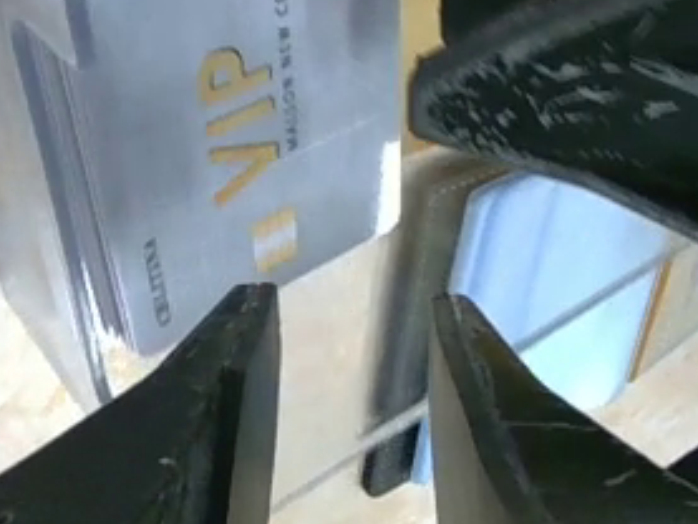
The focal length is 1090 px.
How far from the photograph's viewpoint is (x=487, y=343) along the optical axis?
12.2 centimetres

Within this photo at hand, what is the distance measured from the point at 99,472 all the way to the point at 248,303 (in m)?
0.05

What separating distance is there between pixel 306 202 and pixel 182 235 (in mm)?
23

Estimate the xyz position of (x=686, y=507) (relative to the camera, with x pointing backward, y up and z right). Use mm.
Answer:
(-81, -18, 25)

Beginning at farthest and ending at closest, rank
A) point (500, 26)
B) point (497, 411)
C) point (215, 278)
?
point (215, 278) → point (500, 26) → point (497, 411)

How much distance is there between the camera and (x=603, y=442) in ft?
0.32

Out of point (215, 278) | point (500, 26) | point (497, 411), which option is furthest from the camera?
point (215, 278)

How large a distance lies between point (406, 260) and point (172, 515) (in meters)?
0.18

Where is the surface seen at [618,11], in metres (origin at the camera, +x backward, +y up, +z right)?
(-0.131, 0.031, 0.033)

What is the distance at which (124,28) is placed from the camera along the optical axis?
0.443 ft

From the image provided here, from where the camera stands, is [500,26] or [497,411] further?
[500,26]

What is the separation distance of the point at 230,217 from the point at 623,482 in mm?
92

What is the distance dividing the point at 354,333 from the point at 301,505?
0.182ft

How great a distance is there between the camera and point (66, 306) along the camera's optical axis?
0.17 metres

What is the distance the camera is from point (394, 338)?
10.65 inches

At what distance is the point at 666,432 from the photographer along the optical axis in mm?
428

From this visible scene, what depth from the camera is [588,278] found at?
0.960 ft

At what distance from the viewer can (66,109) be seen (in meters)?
0.14

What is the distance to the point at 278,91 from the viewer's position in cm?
15.8

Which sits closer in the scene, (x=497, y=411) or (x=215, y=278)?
(x=497, y=411)

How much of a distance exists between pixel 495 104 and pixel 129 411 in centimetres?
7.3

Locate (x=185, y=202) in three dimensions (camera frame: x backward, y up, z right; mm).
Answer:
(-159, 9, -24)
